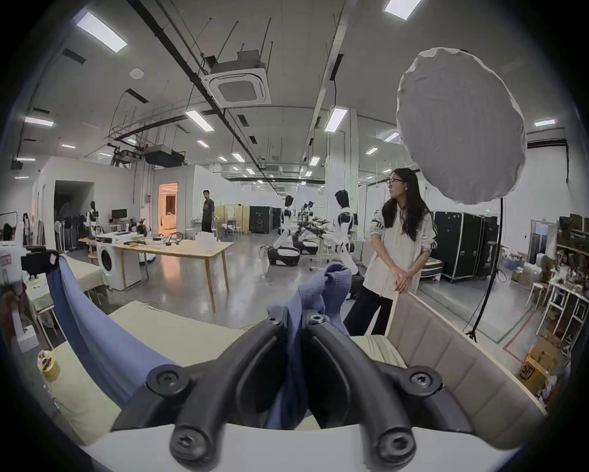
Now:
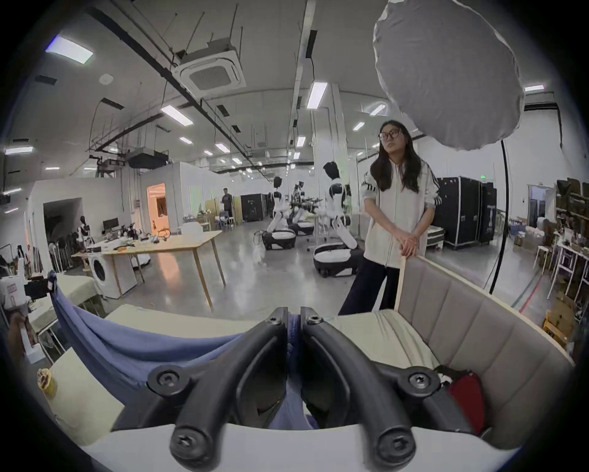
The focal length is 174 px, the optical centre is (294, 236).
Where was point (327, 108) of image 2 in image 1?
[344, 132]
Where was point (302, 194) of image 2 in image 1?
[310, 215]
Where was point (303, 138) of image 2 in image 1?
[317, 158]
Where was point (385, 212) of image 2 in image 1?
[387, 249]
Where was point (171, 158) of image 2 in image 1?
[186, 159]
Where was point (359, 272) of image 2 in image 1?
[358, 298]
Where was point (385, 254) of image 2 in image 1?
[382, 285]
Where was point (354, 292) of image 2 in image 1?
[351, 316]
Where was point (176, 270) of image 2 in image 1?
[178, 270]
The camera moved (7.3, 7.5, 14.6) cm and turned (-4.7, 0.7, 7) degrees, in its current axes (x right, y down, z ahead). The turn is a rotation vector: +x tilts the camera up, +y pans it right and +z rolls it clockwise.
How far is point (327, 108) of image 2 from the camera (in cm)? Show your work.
Match in image 1: (344, 132)
Lens distortion: too large to triangulate
Depth by eye: about 483.8 cm
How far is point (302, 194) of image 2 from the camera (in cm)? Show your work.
Match in image 1: (310, 215)
Lens distortion: small
Corrected for the turn = (310, 215) rotated by (4.7, -0.7, -7) degrees = (304, 199)
Disparity in y = 199 - 194 = 5 px, too small to triangulate
Depth by eye: about 450.4 cm
